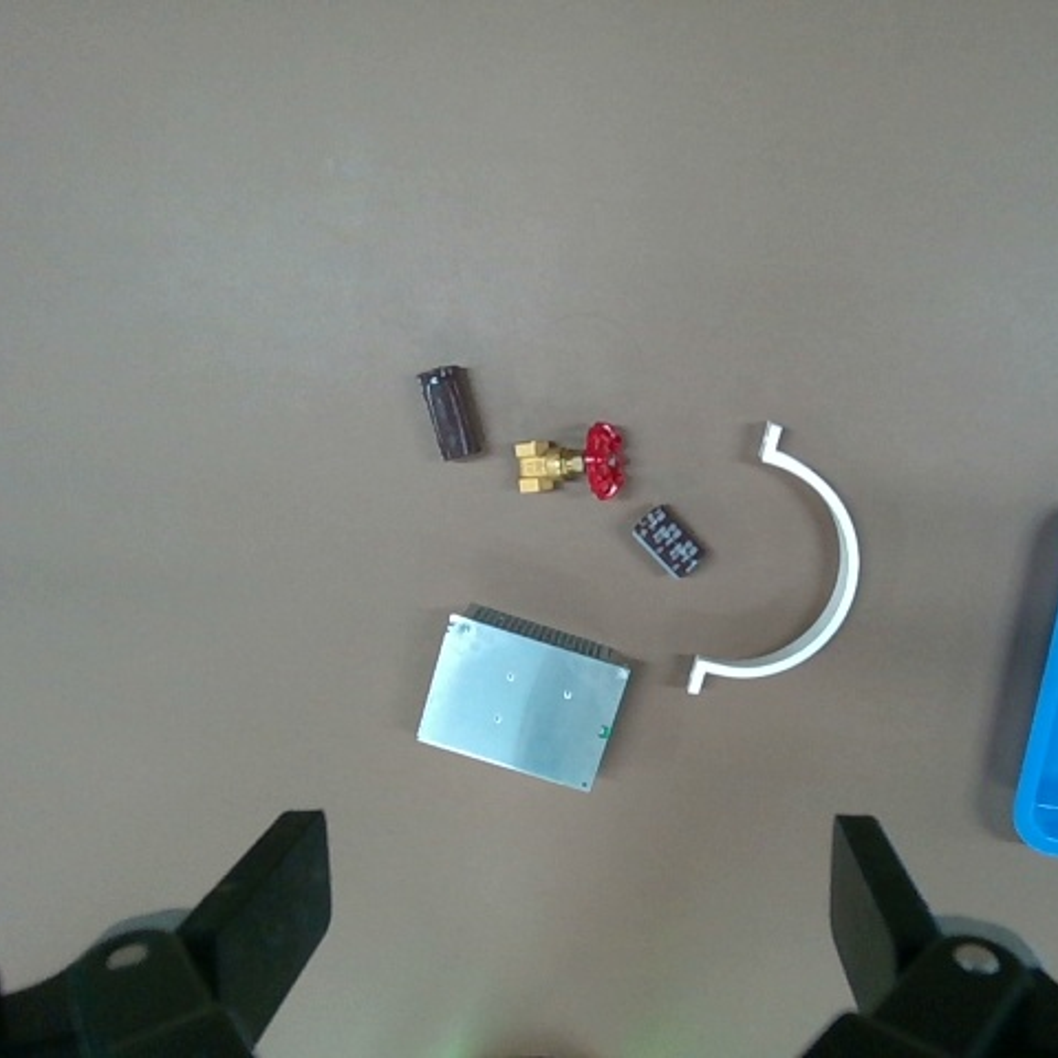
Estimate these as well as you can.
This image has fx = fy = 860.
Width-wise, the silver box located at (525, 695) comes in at 128 mm.
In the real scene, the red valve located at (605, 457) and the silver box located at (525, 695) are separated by 176 mm, point to point.
